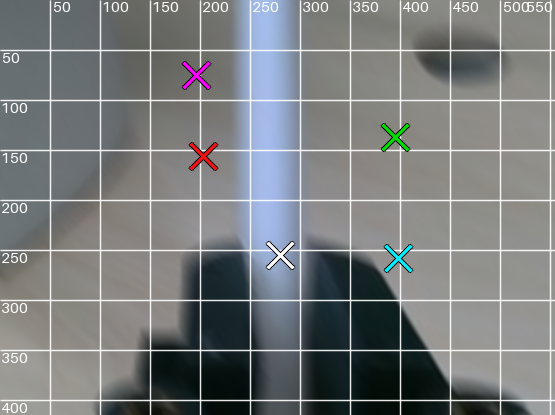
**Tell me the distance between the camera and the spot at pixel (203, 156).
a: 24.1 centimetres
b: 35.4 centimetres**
b: 35.4 centimetres

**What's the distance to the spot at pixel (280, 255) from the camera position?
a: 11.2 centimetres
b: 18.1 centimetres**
a: 11.2 centimetres

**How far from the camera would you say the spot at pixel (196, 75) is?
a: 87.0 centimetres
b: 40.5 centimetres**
b: 40.5 centimetres

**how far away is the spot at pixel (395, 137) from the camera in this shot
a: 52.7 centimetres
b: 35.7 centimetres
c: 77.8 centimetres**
b: 35.7 centimetres

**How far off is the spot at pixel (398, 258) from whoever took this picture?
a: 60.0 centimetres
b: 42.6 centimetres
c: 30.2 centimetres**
c: 30.2 centimetres

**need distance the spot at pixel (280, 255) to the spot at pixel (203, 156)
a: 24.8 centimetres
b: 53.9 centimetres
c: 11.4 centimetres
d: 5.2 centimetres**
a: 24.8 centimetres

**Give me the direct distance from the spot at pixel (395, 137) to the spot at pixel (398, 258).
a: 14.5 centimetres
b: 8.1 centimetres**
b: 8.1 centimetres

